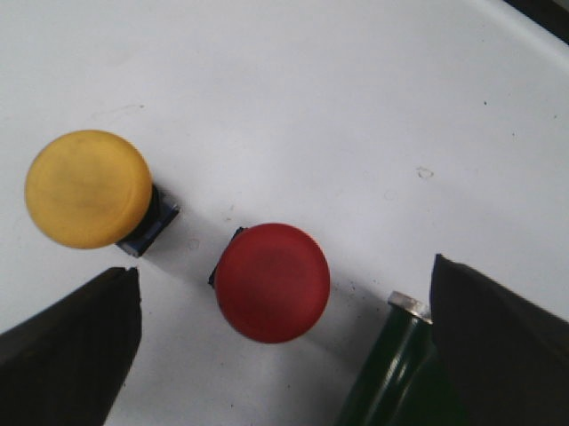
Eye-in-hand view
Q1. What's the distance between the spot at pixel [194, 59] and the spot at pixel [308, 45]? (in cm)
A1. Approx. 6.2 cm.

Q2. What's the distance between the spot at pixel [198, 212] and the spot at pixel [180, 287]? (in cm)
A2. Approx. 3.8 cm.

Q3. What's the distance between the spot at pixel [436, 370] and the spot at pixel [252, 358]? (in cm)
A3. Approx. 9.3 cm.

